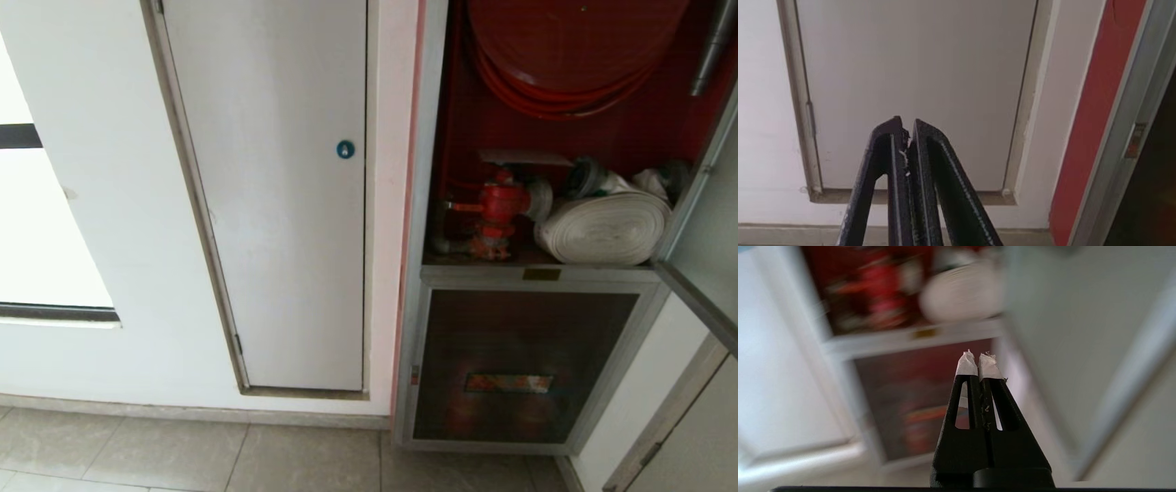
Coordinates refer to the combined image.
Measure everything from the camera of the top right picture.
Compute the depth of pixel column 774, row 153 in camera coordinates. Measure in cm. 120.6 centimeters
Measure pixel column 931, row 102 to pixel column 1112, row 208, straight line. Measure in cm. 45.7 centimeters
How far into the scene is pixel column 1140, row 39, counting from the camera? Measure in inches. 35.6 inches
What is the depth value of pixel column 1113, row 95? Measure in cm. 99.5 centimeters
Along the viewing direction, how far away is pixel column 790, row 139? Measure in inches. 46.6 inches
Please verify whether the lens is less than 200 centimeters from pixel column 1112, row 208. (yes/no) yes
